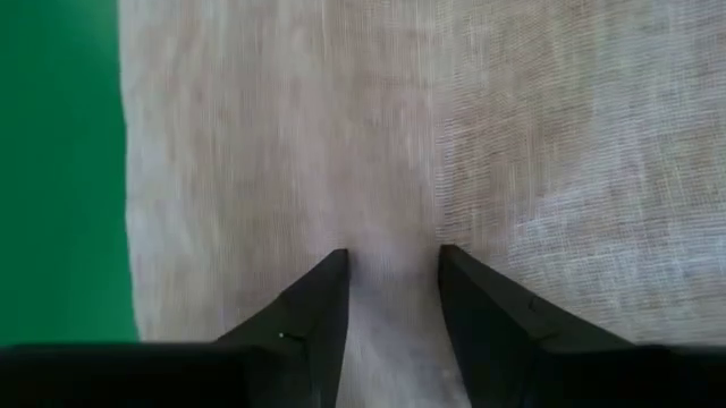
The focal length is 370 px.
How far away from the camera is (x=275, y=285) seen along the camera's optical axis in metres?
0.12

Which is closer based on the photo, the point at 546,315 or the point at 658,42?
the point at 546,315

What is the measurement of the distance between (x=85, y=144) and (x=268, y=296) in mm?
104

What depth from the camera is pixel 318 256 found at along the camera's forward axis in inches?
4.57

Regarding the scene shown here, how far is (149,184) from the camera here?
0.14 meters

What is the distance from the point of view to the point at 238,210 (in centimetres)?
12.5

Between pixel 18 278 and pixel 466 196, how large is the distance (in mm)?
193

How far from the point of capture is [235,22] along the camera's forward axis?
126 millimetres

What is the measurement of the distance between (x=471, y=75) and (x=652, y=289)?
73mm

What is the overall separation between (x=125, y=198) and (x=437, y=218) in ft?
0.39

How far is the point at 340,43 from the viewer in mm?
115

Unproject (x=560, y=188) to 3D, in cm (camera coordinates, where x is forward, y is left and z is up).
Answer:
(9.8, -5.3, 0.5)

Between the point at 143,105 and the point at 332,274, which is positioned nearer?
the point at 332,274

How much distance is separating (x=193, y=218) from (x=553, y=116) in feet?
0.39

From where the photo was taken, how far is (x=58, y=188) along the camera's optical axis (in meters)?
0.15

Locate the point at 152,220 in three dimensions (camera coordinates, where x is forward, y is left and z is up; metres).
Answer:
(0.136, 0.078, -0.006)

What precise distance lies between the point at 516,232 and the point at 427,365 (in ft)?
0.15

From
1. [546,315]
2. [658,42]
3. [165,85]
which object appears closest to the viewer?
[546,315]

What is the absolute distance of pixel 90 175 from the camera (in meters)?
0.15

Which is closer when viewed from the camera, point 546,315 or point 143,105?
point 546,315

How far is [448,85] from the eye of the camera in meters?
0.11

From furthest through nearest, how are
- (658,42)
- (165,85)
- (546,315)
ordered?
1. (165,85)
2. (658,42)
3. (546,315)

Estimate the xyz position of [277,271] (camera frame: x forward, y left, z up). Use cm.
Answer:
(12.0, 2.8, -2.2)
